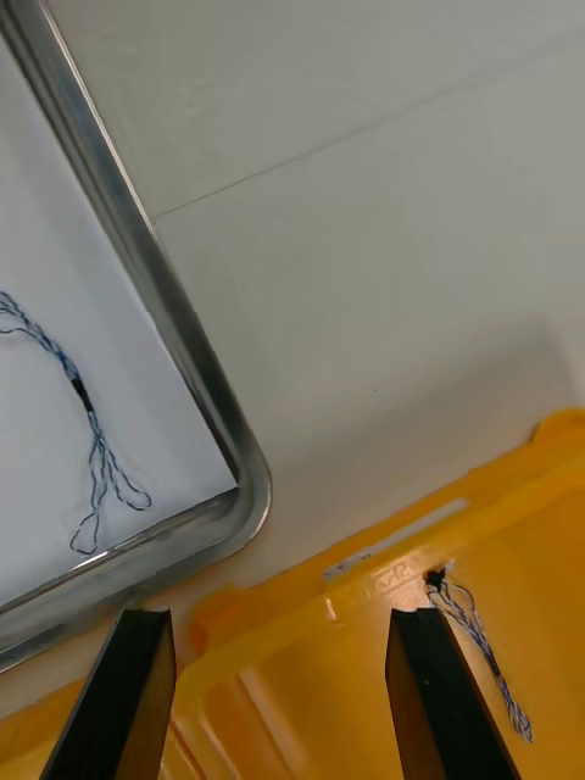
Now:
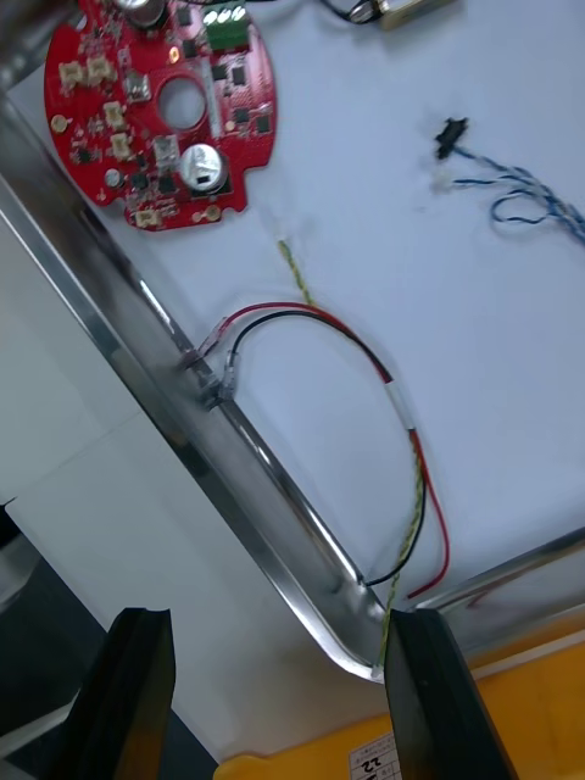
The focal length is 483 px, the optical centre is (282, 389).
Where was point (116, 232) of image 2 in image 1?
out of view
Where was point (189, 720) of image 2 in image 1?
out of view
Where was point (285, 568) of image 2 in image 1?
out of view
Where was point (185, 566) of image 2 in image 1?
out of view
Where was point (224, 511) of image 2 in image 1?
out of view
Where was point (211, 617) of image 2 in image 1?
out of view
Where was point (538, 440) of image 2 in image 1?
[25, 500]
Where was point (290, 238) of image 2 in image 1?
out of view
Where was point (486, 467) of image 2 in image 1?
out of view
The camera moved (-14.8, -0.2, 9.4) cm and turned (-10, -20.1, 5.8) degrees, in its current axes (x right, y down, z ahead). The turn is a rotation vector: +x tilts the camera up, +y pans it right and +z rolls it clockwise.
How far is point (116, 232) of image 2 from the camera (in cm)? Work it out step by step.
Match in image 1: out of view, so can't triangulate
Estimated depth ≈ 21.0 cm
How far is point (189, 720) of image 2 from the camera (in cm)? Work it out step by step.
Match in image 1: out of view, so can't triangulate
Estimated depth ≈ 29.8 cm
